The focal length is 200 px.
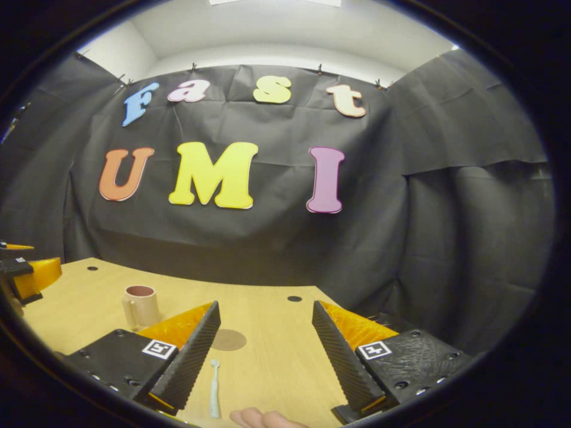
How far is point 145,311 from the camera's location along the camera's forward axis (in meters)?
0.286

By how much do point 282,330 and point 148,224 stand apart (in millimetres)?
711

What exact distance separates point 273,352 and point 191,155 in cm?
85.4

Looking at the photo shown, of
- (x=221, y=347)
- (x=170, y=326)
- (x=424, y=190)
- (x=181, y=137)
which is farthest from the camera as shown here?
(x=181, y=137)

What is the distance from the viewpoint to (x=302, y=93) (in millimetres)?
819

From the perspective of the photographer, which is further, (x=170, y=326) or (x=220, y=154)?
(x=220, y=154)

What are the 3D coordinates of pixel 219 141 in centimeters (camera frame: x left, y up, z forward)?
(28.2, 36.3, 74.5)

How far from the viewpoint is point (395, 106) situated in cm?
76.4

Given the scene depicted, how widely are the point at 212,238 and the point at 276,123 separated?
2.122ft

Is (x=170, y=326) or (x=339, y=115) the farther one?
(x=339, y=115)

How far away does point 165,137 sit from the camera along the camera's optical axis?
0.710 m

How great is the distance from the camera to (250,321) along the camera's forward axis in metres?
0.443

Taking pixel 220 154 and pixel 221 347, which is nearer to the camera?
pixel 221 347

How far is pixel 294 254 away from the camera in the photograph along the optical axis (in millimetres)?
764

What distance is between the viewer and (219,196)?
730mm

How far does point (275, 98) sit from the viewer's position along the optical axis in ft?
2.628

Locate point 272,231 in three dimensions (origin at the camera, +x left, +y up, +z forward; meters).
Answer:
(0.052, -0.078, 0.743)

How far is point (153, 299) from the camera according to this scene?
323mm

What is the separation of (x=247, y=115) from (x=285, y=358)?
102.0 cm

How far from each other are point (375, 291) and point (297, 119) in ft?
3.200

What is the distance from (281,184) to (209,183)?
295 mm

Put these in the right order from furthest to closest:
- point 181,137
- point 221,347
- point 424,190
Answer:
point 181,137 > point 424,190 > point 221,347

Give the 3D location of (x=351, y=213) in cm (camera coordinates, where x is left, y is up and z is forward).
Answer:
(-27.8, 0.5, 76.3)
